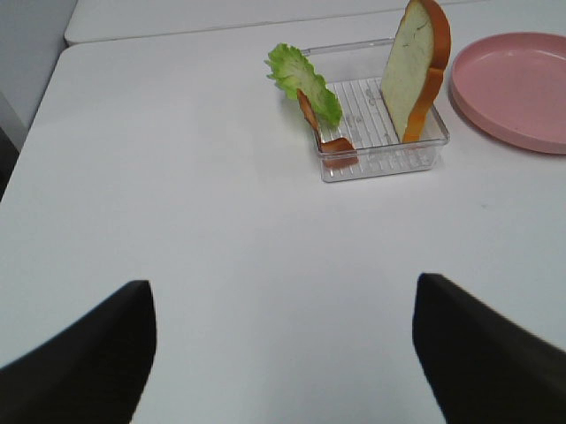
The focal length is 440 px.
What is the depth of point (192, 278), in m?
0.40
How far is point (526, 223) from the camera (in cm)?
42.5
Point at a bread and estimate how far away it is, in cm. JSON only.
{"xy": [419, 55], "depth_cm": 44.2}
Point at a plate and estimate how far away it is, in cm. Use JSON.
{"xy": [508, 79], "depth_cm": 55.6}
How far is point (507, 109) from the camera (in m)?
0.52
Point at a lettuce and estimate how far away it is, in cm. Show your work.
Location: (292, 68)
Edges: (271, 50), (339, 121)
Apparent span = sqrt((339 - 271)**2 + (121 - 50)**2) = 98 px
True span ~ 11.3 cm
Depth = focal length * true span / apparent span = 440 * 11.3 / 98 = 50.7 cm
